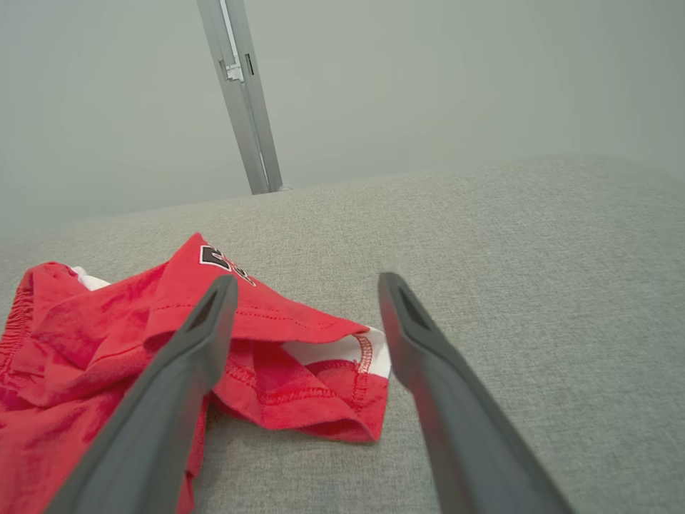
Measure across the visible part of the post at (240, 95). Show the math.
Physical span: about 7.8 cm
Edge pixels: (223, 99), (263, 90)
Span in the image = sqrt((263 - 223)^2 + (99 - 90)^2) = 41 px
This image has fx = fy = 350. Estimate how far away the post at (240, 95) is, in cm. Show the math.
Distance = focal length * physical span / span in the image = 350 * 7.8 / 41 = 66.6 cm
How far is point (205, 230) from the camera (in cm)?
37.7
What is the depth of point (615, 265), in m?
0.236
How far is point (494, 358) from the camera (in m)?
0.194
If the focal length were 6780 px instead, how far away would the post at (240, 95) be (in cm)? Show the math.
Distance = focal length * physical span / span in the image = 6780 * 7.8 / 41 = 1289.9 cm
